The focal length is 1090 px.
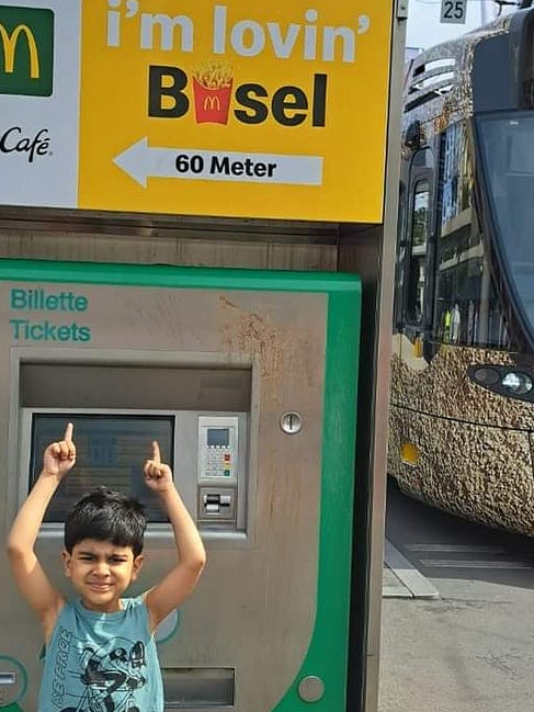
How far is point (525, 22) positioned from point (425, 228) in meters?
1.64

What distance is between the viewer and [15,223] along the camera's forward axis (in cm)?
294

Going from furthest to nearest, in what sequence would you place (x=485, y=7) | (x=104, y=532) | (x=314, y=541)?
(x=485, y=7)
(x=314, y=541)
(x=104, y=532)

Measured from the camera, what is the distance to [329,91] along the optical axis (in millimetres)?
2644

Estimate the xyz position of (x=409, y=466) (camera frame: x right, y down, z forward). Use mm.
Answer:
(1030, 801, 7950)

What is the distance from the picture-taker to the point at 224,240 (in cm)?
302

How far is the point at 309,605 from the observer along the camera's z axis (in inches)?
109

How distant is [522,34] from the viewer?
710 centimetres

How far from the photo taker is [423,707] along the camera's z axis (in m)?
4.70

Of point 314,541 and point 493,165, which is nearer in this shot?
point 314,541

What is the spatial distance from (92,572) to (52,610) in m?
0.21

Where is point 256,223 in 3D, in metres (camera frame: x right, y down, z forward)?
(-0.03, -0.35, 2.90)

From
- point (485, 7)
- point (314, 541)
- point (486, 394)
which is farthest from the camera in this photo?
point (485, 7)

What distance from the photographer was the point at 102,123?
258cm

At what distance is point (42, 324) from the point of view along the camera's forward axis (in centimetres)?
258

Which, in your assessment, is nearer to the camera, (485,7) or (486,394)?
(486,394)

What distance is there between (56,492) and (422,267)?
5.78 m

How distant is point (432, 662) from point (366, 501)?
2.75 meters

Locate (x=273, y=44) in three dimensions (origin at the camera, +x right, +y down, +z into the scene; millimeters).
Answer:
(15, -745, 2605)

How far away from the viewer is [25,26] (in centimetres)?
251

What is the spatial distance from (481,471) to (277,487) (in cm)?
452

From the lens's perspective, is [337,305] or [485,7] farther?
[485,7]

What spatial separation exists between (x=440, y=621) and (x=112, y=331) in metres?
3.84
